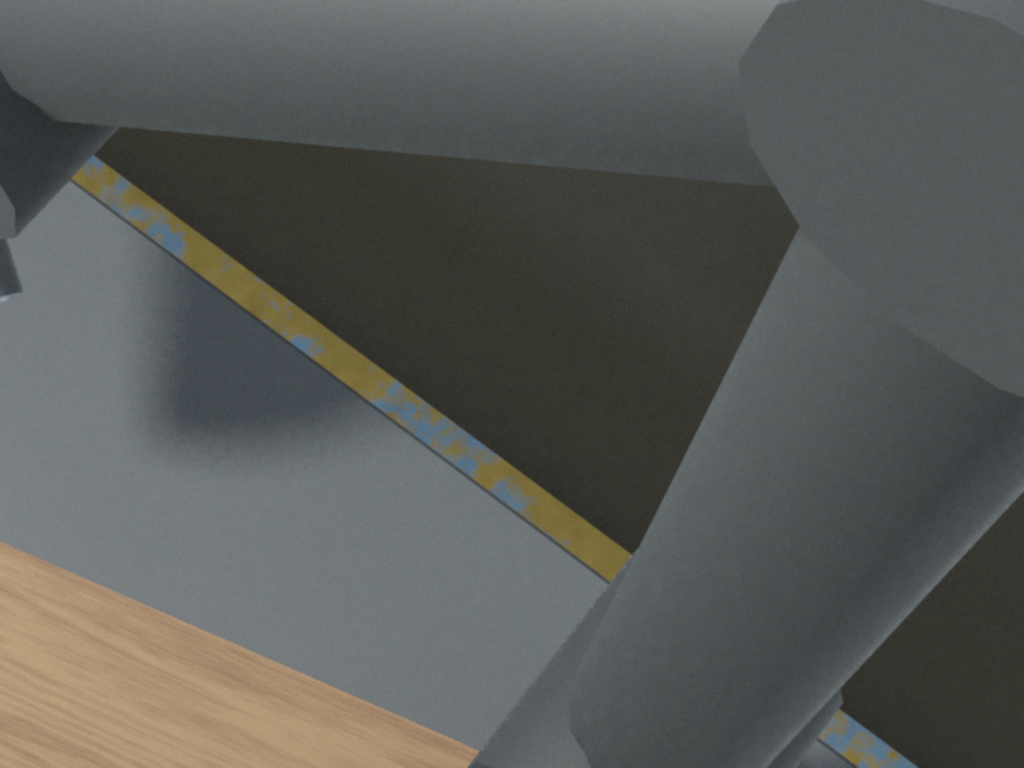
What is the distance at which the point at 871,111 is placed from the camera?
0.32 m

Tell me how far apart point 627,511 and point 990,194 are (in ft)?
5.16

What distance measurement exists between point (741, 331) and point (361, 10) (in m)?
1.10

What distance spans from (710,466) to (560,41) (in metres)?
0.14

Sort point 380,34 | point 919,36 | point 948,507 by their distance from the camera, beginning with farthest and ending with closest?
1. point 948,507
2. point 380,34
3. point 919,36

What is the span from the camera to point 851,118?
0.32 metres

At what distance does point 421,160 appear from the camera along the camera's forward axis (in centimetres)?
163.8

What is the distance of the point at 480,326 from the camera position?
70.69 inches

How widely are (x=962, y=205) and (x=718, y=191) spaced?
1072 mm

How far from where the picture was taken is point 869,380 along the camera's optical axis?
1.334 feet

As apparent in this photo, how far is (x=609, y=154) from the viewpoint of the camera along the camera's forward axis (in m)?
0.40

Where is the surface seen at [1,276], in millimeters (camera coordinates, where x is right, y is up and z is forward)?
(-170, 36, 814)

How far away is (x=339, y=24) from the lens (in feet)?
1.38

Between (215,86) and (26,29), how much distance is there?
0.06m

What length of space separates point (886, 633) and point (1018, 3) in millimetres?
289

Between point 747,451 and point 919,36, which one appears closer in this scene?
point 919,36

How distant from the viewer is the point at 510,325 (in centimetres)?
175.4

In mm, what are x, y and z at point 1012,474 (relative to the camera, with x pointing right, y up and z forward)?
(88, -16, 432)

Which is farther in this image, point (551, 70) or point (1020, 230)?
point (551, 70)

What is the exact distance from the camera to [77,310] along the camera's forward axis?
0.99 m

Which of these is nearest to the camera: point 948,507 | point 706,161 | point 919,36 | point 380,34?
point 919,36

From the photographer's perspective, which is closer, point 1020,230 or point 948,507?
point 1020,230

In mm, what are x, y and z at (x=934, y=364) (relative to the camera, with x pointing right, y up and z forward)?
(67, 3, 387)
